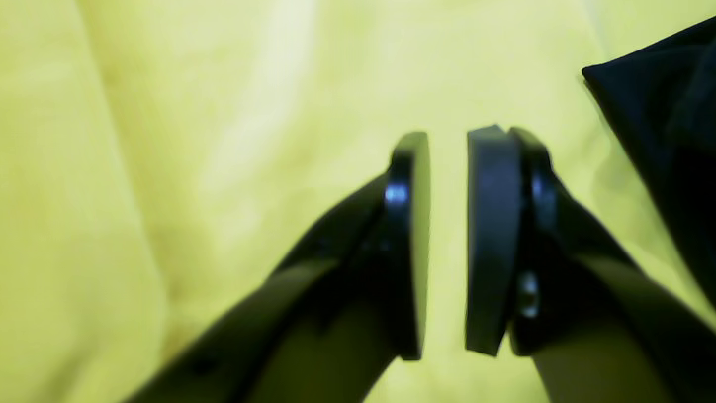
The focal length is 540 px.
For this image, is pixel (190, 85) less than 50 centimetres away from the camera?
yep
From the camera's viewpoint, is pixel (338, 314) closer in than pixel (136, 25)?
yep
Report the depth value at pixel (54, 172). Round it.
22 centimetres.
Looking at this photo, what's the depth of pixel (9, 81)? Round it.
About 22 centimetres from the camera.
